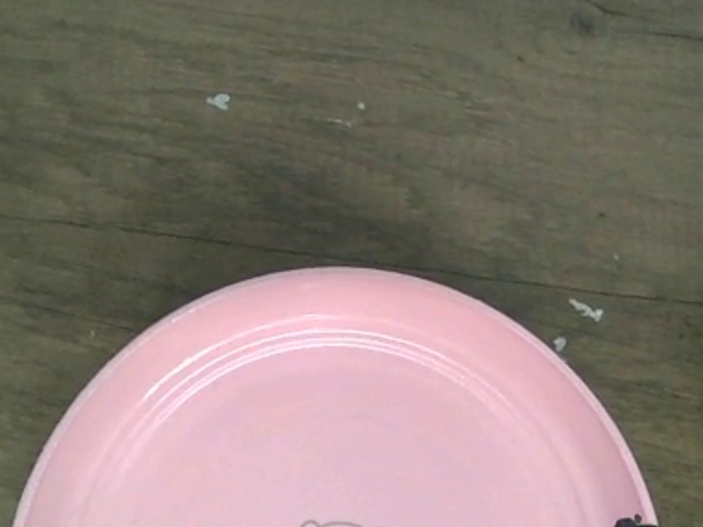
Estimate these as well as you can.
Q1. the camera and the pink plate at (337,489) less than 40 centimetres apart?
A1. Yep

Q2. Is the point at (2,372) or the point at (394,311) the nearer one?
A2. The point at (394,311)

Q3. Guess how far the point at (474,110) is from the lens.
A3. 33.9 centimetres

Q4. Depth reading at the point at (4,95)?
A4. 31.8 centimetres

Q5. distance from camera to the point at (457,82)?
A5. 34.3 centimetres

